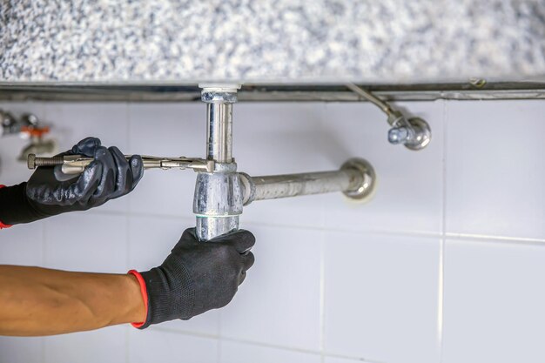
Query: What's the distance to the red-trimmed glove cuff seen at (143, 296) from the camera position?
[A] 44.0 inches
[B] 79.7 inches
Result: [A] 44.0 inches
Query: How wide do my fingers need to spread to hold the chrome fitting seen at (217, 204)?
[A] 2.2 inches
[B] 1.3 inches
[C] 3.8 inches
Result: [A] 2.2 inches
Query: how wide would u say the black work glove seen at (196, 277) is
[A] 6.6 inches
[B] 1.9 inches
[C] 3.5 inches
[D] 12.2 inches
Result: [C] 3.5 inches
